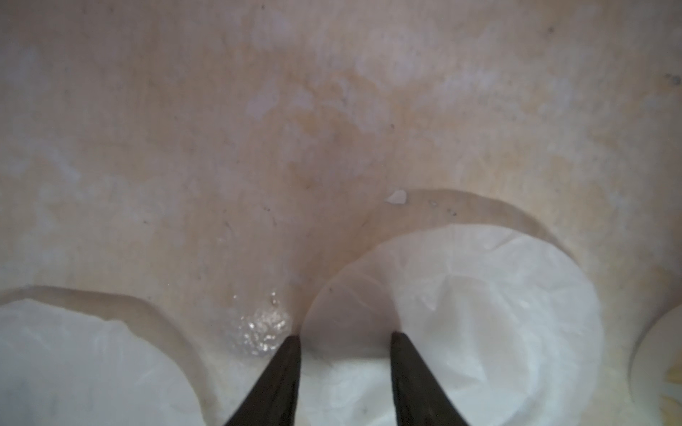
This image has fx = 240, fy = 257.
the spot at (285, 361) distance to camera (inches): 3
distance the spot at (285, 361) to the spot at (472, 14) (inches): 5
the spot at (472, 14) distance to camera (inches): 3
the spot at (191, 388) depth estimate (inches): 4
